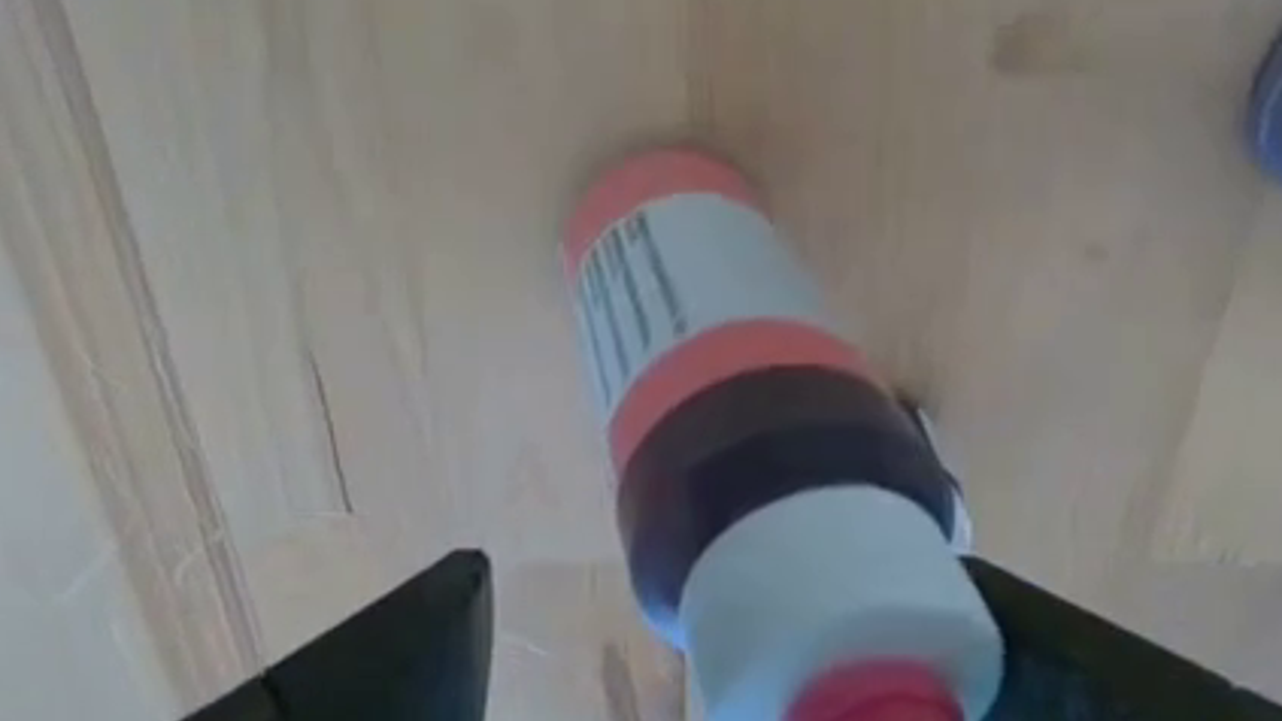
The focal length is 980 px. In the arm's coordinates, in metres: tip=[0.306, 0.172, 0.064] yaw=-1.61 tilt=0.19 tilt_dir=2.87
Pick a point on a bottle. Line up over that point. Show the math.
Bottle: at (801, 586)
Spot straight below the gripper: (712, 582)
Gap right in the picture ≈ 0.005 m
Gap up in the picture ≈ 0.018 m
Picture right, in the arm's axes = (cos(yaw), sin(yaw)) = (cos(-1.61), sin(-1.61)) = (-0.039, -0.999)
Picture up, in the arm's axes = (-sin(yaw), cos(yaw)) = (0.999, -0.039)
Move = gap right × picture right + gap up × picture up = 0.005 × (-0.039, -0.999) + 0.018 × (0.999, -0.039) = (0.018, -0.006) m
Target = tip + move = (0.306, 0.172) + (0.018, -0.006) = (0.324, 0.166) m
Distance to move = √(0.018² + (-0.006)²) = 0.019 m
Lined up before the move (within 0.02 m)? 0.019 < 0.02, so yes
